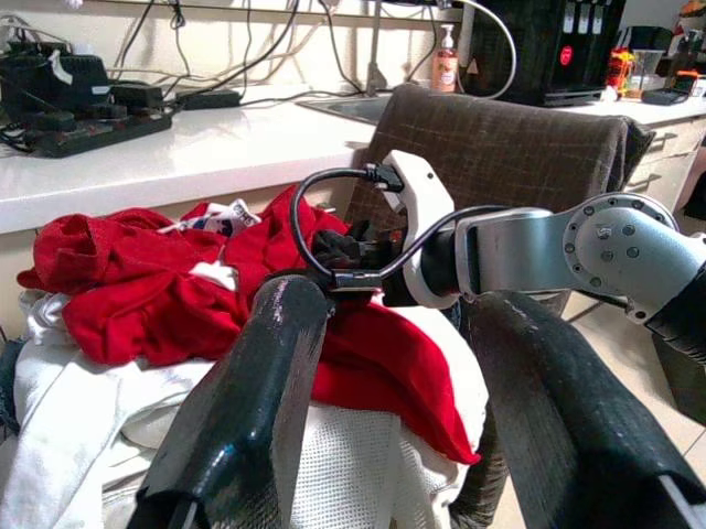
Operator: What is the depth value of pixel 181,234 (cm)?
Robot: about 40.3 centimeters
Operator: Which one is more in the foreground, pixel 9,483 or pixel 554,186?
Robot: pixel 9,483
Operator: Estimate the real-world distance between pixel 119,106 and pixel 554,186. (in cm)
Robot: about 66.1 centimeters
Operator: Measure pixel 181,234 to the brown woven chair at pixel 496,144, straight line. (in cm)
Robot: about 36.6 centimeters
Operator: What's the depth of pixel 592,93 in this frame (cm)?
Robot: about 123.0 centimeters
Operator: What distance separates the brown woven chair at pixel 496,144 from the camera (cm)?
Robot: about 53.0 centimeters
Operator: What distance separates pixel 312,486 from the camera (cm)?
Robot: about 27.2 centimeters
